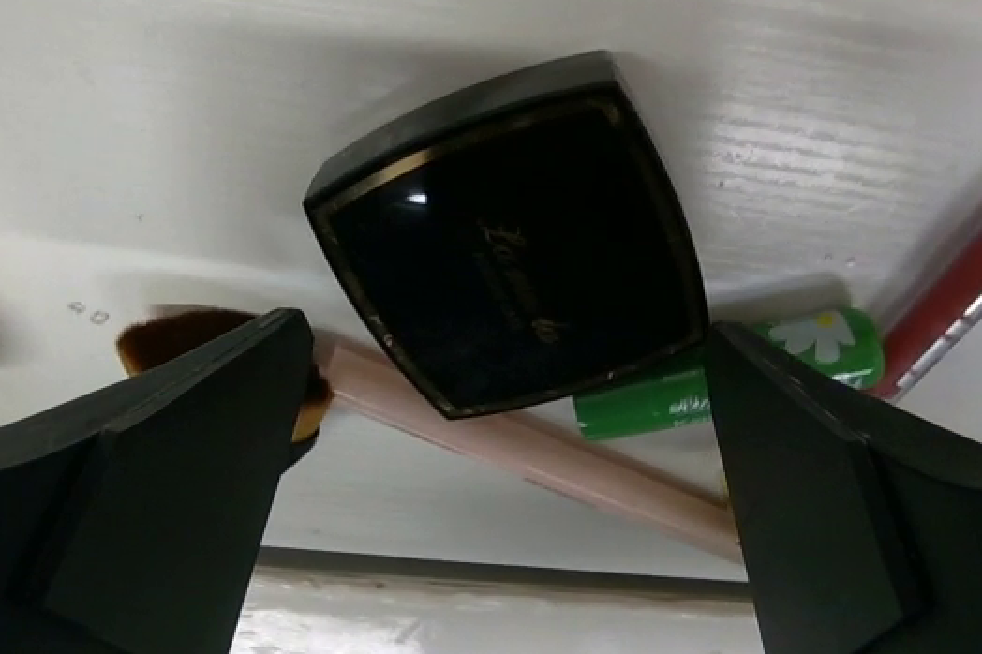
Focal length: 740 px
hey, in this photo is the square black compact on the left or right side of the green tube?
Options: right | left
left
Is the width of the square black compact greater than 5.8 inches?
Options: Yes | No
No
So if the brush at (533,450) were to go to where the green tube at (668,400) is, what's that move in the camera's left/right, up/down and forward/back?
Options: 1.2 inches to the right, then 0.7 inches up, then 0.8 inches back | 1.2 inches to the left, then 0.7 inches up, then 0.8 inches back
1.2 inches to the right, then 0.7 inches up, then 0.8 inches back
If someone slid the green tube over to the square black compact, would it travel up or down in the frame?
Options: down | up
up
